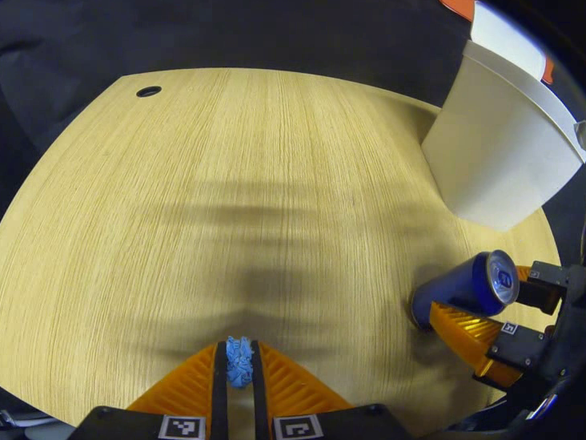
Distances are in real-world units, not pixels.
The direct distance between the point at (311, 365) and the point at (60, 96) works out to 0.573 meters.
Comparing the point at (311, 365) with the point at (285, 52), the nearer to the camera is the point at (311, 365).
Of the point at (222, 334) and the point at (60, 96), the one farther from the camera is the point at (60, 96).
